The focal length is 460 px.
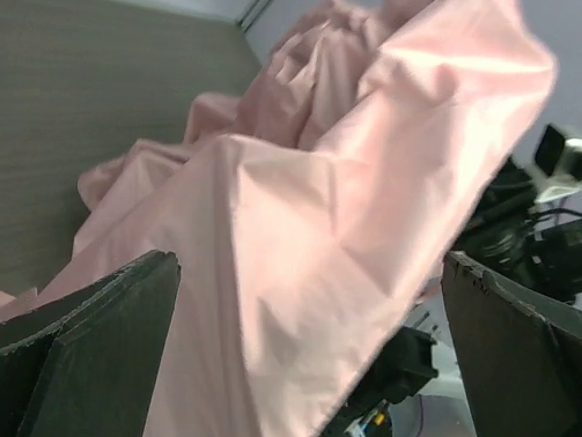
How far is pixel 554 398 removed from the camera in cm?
7.9

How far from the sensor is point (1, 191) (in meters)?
0.503

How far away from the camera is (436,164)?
227mm

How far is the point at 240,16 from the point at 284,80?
0.834 m

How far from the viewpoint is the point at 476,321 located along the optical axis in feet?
0.384

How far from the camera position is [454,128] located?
23.7 cm

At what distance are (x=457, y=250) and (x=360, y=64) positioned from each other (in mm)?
199

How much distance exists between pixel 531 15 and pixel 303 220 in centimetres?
68.8

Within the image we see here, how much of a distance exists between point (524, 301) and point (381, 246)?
115 mm

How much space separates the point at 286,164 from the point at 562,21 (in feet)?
2.250

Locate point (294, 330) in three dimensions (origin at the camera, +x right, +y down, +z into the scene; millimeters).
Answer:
(2, 46, 190)

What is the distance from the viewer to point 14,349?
7.5 centimetres

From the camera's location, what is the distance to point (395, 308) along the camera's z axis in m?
0.198

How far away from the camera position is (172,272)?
150mm

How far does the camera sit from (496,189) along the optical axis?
1.212 feet

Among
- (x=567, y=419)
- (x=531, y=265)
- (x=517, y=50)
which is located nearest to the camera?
(x=567, y=419)

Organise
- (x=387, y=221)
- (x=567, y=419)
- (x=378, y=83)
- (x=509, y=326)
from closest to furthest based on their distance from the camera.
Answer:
(x=567, y=419), (x=509, y=326), (x=387, y=221), (x=378, y=83)

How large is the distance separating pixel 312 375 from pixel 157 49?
2.400ft

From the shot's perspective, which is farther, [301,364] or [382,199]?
[382,199]

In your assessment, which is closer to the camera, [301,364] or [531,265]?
[301,364]

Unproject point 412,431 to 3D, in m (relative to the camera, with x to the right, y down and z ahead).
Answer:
(0.195, 0.342, 0.717)

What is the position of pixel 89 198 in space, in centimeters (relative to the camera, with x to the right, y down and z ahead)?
(-22.7, -2.3, 52.6)

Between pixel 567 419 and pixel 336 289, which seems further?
pixel 336 289
